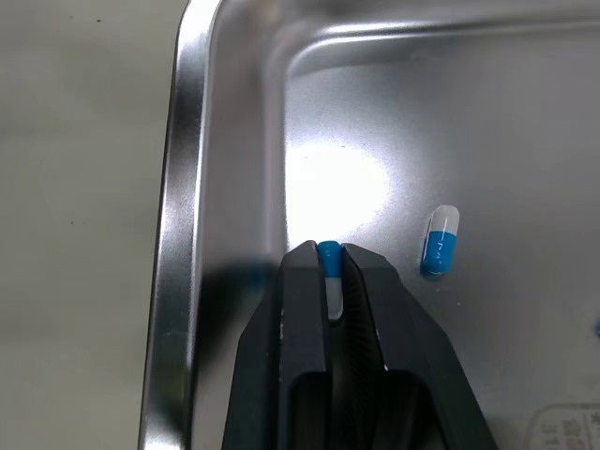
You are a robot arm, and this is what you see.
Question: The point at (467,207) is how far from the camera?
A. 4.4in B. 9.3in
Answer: A

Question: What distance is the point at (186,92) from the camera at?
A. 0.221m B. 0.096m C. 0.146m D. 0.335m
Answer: B

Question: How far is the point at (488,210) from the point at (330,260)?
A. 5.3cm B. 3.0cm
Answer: A

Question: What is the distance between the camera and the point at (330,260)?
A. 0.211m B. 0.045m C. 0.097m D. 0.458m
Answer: C

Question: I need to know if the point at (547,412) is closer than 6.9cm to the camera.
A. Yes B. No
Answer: B

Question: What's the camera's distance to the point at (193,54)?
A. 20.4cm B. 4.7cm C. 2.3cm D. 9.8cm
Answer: D

